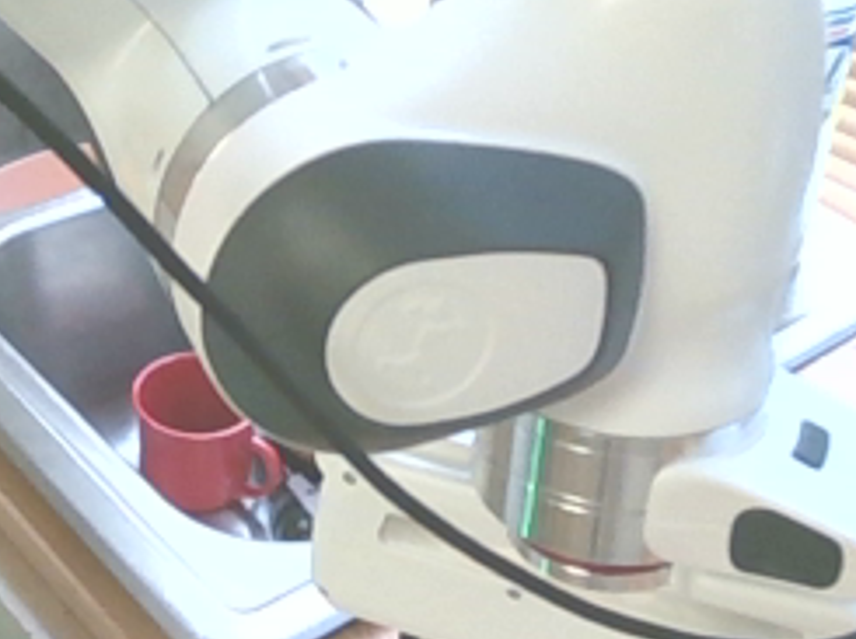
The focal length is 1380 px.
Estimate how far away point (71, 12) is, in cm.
38.4
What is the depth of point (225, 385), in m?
0.334
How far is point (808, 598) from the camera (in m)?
0.394
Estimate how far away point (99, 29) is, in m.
0.390
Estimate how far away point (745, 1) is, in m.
0.322
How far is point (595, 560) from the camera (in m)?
0.418
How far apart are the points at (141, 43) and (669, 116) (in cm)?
15.2
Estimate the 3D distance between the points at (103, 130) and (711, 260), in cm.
17.7
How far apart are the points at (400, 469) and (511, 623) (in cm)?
6.5
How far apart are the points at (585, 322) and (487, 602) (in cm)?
16.0
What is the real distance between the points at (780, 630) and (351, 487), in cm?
14.3
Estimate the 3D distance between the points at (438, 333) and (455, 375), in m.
0.013
